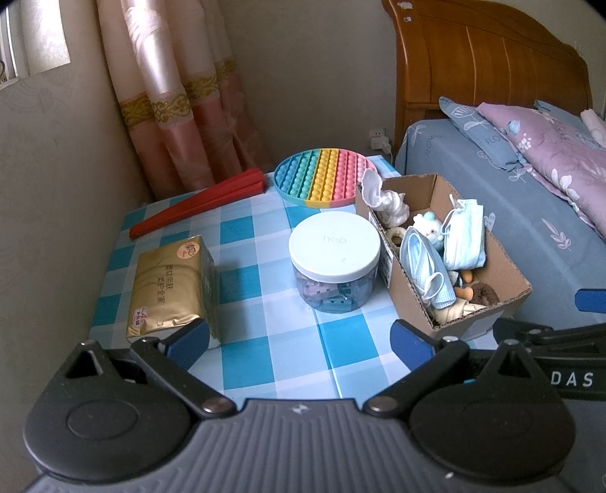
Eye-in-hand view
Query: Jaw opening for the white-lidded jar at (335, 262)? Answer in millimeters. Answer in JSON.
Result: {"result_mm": 83}
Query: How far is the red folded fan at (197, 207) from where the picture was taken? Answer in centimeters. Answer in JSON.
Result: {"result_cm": 46.2}
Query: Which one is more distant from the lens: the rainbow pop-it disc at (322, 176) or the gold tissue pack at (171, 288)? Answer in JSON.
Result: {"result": "rainbow pop-it disc"}
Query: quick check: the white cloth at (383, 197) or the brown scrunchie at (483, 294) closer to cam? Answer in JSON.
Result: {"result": "brown scrunchie"}
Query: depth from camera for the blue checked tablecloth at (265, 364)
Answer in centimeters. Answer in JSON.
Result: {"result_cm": 26.4}
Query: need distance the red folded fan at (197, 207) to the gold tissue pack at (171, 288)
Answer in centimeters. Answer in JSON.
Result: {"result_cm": 23.0}
